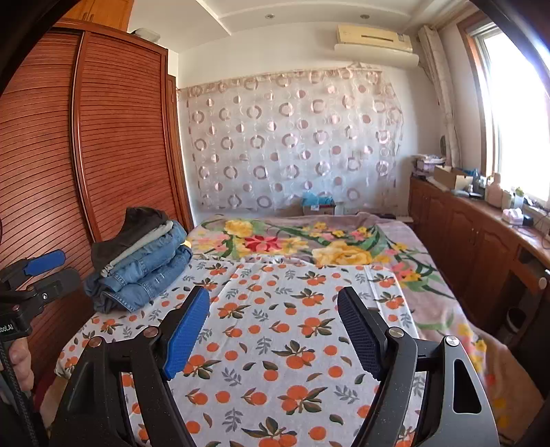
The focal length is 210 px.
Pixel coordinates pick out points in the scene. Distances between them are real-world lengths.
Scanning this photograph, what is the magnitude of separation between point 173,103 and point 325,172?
1560 mm

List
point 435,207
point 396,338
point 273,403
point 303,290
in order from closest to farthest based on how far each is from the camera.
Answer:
point 396,338 → point 273,403 → point 303,290 → point 435,207

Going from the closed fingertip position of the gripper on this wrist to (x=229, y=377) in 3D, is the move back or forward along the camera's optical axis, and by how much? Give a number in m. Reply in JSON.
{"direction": "forward", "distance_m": 0.132}

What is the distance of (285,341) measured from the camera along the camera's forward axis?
0.322 meters

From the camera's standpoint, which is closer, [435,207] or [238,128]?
[435,207]

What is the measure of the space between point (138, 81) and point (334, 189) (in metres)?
1.970

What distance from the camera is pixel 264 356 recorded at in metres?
0.297

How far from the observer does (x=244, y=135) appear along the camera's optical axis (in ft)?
6.649

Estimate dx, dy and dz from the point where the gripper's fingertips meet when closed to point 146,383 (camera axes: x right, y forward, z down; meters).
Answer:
(-0.044, -0.081, 0.013)

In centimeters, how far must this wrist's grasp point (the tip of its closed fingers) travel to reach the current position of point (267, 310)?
29.1

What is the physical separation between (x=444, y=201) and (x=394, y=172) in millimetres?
701

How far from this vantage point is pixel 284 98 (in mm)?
1803

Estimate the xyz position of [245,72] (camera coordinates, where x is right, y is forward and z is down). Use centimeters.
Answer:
(-29.6, 174.2, -171.4)

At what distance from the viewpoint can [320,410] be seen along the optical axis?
20.3 cm

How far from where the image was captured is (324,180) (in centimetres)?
209.6

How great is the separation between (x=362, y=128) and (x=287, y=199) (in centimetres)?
111.4

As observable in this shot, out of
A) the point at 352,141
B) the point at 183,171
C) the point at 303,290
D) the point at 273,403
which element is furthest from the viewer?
the point at 352,141

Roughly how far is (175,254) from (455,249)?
71.28 inches

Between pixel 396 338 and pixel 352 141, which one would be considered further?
pixel 352 141

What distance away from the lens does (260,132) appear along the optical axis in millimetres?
1989

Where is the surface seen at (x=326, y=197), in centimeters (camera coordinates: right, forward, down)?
(53.4, 207.4, -36.6)

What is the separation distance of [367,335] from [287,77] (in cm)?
230.3

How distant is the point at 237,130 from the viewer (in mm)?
2010

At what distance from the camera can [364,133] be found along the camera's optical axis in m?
1.819

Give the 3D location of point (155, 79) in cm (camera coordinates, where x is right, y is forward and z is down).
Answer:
(-67.1, 81.1, -87.4)

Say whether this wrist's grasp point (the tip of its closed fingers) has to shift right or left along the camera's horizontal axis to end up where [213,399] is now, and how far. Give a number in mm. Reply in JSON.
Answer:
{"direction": "left", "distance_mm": 87}

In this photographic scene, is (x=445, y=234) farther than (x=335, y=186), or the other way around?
(x=335, y=186)
